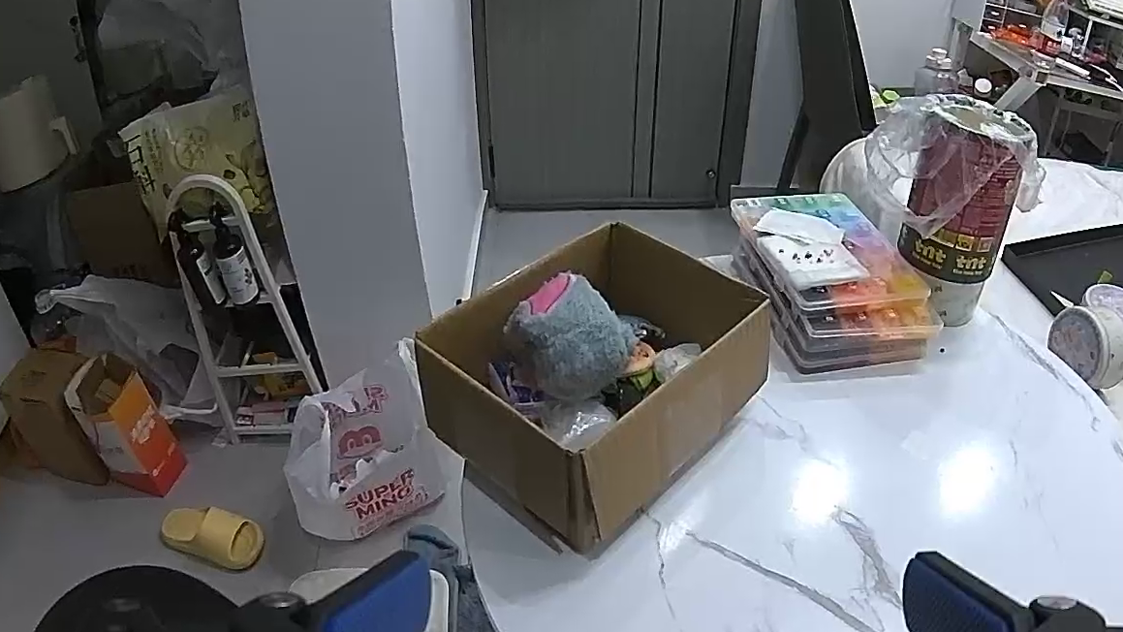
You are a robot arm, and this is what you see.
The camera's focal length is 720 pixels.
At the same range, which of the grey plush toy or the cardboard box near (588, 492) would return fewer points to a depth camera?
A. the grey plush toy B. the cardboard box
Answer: A.
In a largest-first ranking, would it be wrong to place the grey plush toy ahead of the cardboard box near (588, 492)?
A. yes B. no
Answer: A.
